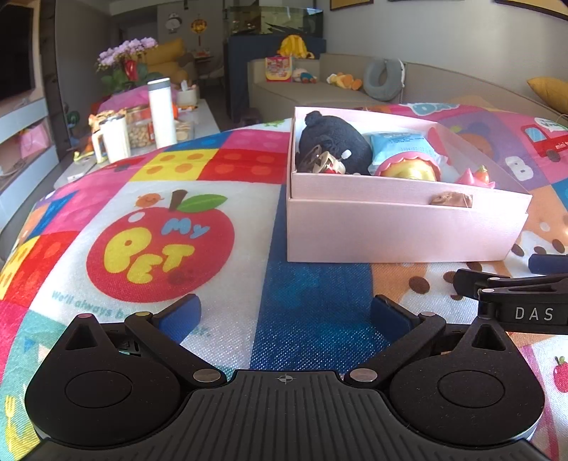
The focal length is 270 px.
- the spot at pixel [317, 170] z distance from camera (m): 0.19
- camera range to the spot at pixel [364, 220] (m): 0.16
- depth to the spot at pixel [432, 137] (m): 0.29
- the spot at pixel [262, 257] or the spot at pixel [325, 99] in front: spot at pixel [262, 257]
- which farther the spot at pixel [430, 204] vs the spot at pixel [174, 34]: spot at pixel [174, 34]
- d(the spot at pixel [364, 220], the spot at pixel [317, 170]) (m): 0.06
